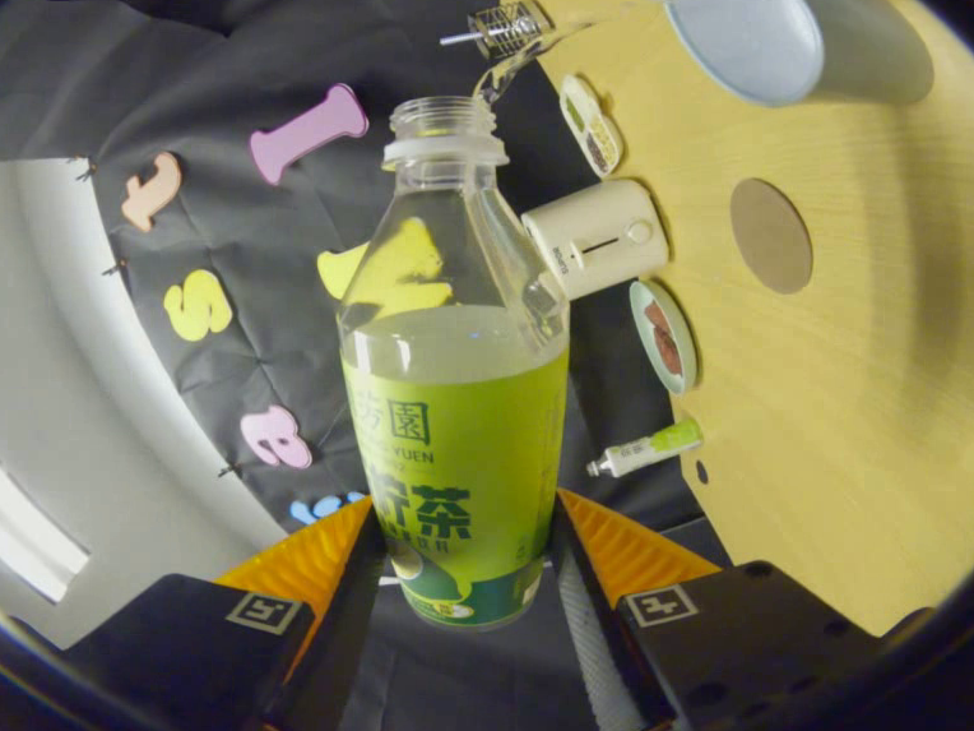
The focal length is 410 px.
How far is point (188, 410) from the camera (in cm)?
104.5
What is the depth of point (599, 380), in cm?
81.9
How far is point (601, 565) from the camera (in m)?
0.08
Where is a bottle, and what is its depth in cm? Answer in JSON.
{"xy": [453, 319], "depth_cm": 8.6}
